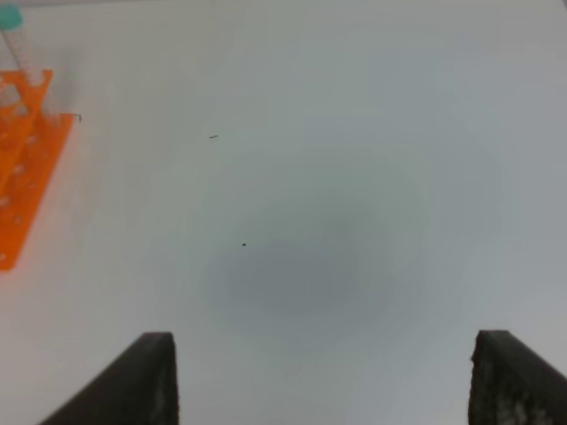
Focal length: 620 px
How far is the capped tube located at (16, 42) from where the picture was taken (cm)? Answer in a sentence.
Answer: The capped tube located at (16, 42) has a depth from the camera of 48.4 centimetres.
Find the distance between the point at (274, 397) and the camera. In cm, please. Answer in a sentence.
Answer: As far as I can tell, the point at (274, 397) is 38.0 centimetres from the camera.
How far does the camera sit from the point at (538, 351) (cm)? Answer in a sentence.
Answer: The point at (538, 351) lies at roughly 38.7 centimetres from the camera.
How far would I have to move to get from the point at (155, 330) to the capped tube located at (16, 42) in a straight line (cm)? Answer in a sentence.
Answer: The capped tube located at (16, 42) lies at a distance from the point at (155, 330) of about 24.7 centimetres.
